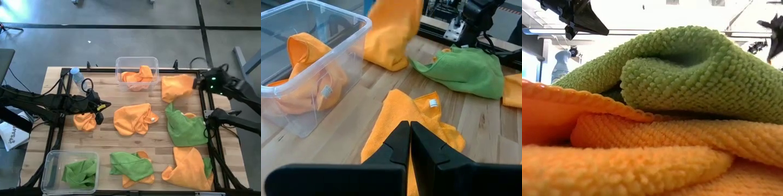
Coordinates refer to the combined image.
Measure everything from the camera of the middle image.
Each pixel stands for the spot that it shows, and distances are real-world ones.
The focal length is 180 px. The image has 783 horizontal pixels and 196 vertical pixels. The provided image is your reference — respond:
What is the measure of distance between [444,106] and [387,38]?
245mm

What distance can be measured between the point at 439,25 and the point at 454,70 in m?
0.342

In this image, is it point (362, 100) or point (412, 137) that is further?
point (362, 100)

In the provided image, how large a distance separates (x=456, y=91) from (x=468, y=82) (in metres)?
0.039

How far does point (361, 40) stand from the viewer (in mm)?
359

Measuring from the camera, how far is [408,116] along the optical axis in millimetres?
342

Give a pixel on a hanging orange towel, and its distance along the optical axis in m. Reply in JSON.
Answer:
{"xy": [391, 32], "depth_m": 0.505}

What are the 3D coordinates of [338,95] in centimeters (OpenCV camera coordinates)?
(-11.5, -0.4, 38.4)

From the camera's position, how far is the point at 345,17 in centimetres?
37.9

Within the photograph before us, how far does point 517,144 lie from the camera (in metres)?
0.373

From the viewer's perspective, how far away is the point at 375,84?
0.451 metres

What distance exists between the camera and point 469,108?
43.0 centimetres

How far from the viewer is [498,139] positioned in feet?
1.241

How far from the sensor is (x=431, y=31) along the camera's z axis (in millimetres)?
667

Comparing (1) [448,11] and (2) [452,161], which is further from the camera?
(1) [448,11]

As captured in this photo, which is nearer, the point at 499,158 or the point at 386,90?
the point at 499,158

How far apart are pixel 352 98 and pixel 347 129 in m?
0.086

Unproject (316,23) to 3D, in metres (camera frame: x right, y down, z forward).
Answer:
(-0.179, -0.179, 0.425)
